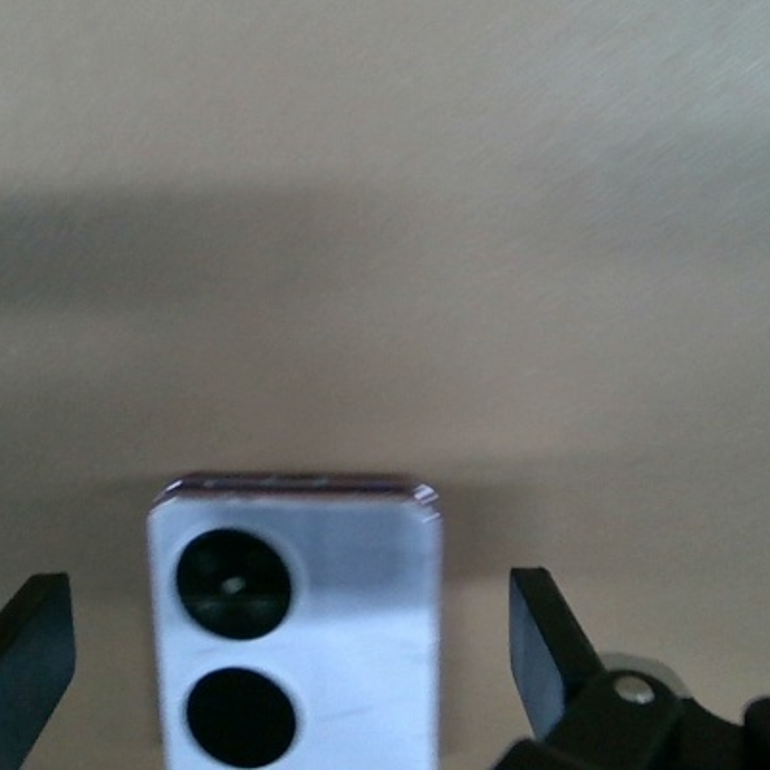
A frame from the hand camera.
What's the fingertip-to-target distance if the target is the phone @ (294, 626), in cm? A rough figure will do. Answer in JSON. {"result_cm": 4}
